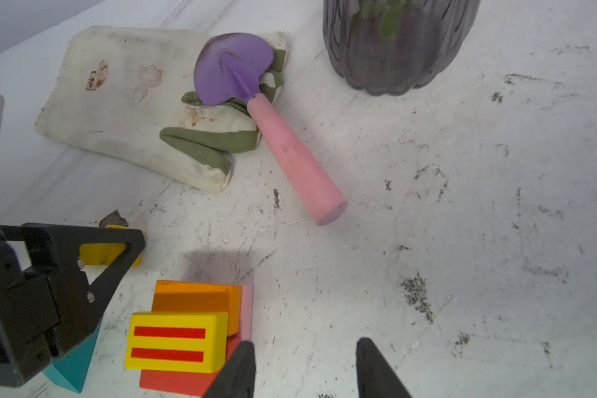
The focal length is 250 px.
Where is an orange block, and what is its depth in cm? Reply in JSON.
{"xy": [176, 296], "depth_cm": 16.1}
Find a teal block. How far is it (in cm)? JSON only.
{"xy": [67, 372], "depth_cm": 18.2}
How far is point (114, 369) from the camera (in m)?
0.192
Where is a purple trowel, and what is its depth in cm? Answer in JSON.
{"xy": [235, 58], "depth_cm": 19.8}
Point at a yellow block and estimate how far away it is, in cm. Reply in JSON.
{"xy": [176, 342], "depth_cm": 13.9}
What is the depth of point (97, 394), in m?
0.190
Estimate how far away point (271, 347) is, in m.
0.170
